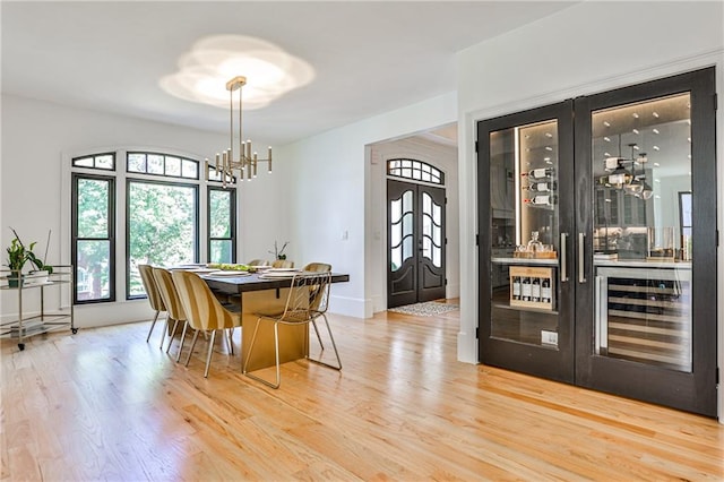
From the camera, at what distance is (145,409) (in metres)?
2.57

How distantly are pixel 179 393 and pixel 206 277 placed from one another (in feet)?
3.21

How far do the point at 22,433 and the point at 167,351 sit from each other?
1745mm

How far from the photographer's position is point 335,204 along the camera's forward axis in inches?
245

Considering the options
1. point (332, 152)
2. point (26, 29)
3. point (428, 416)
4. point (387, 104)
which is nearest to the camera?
point (428, 416)

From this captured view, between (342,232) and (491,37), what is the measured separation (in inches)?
135

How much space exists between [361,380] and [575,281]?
68.6 inches

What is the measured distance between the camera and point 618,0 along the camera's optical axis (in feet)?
8.95

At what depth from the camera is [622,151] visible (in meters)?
2.83

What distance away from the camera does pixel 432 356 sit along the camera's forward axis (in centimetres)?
375

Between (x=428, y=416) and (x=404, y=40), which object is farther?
(x=404, y=40)

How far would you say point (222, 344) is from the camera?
4.26 meters

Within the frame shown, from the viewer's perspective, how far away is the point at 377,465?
1916 mm

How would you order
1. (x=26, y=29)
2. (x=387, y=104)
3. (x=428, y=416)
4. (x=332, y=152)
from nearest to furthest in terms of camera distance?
(x=428, y=416)
(x=26, y=29)
(x=387, y=104)
(x=332, y=152)

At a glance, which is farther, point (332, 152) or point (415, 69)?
point (332, 152)

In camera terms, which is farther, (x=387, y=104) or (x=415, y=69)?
(x=387, y=104)

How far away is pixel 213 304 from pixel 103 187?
3.33 meters

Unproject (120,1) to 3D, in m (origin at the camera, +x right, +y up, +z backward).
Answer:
(-1.68, 1.67, -2.84)

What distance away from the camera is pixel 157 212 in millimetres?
5797

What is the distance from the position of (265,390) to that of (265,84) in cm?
307

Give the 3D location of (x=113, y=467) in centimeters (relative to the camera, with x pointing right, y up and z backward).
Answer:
(-116, -106, -190)

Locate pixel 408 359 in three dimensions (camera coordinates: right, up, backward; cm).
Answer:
(42, -107, -368)

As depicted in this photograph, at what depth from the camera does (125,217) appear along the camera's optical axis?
5.44m
